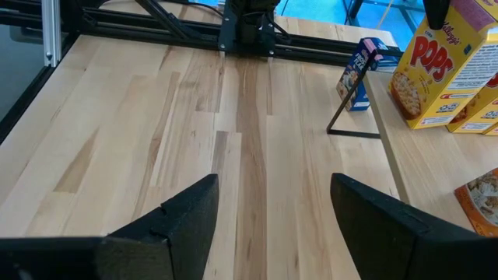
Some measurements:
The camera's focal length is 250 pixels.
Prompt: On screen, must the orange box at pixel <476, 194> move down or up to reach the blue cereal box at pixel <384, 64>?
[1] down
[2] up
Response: [2]

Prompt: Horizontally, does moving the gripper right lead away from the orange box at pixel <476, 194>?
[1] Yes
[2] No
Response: [2]

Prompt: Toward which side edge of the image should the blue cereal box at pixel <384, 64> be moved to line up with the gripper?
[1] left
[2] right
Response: [1]

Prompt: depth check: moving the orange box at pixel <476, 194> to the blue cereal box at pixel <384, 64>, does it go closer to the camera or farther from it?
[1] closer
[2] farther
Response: [2]

